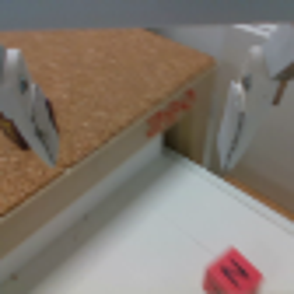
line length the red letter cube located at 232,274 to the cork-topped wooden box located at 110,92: 20 centimetres
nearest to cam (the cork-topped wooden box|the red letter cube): the red letter cube
